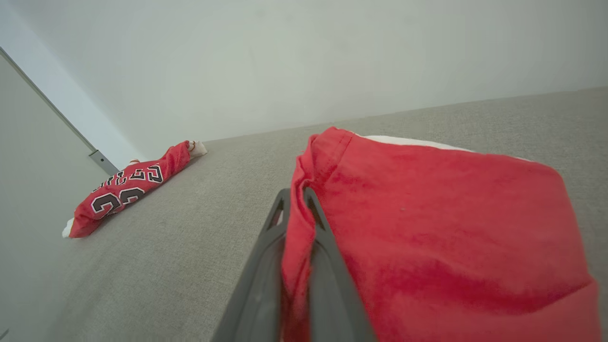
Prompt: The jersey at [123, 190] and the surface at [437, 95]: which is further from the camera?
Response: surface at [437, 95]

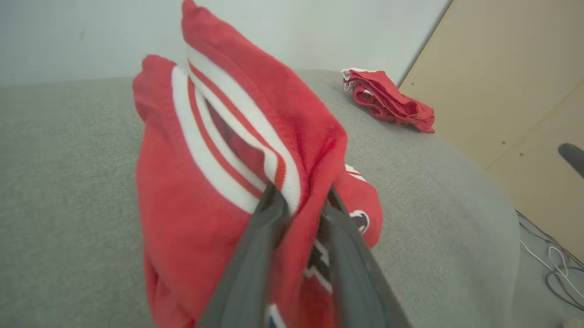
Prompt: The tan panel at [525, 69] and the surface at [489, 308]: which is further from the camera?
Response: tan panel at [525, 69]

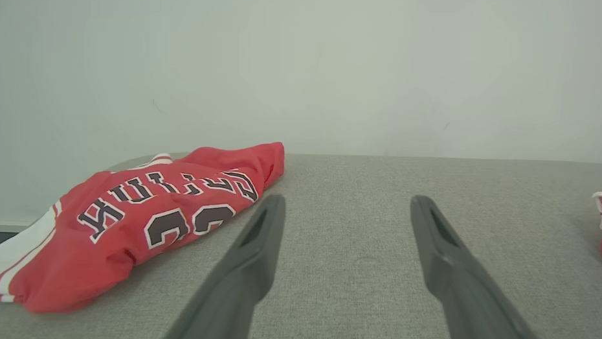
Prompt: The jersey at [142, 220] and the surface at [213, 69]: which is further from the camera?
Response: surface at [213, 69]

